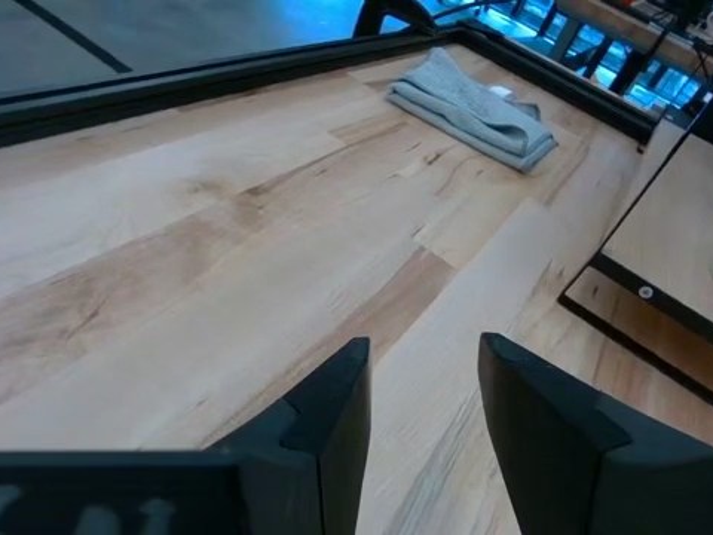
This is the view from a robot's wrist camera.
Q: Find the distance between pixel <369, 164> and the camera.
A: about 369 millimetres
Q: Hey, which is nearer the camera, pixel <199, 46> or pixel <121, 312>?
A: pixel <121, 312>
Q: Pixel <101, 403> or pixel <692, 492>, which one's closer?
A: pixel <692, 492>
Q: How far off is pixel <324, 26> from whoever took this picture?
A: about 3254 millimetres
Q: distance from pixel <692, 492> to pixel <373, 329>?
A: about 208 millimetres
Q: Pixel <373, 329> is how far from the camera?
A: about 248 millimetres
Q: Please estimate how far pixel <199, 46> lies from pixel <101, 403>.
A: about 2624 millimetres
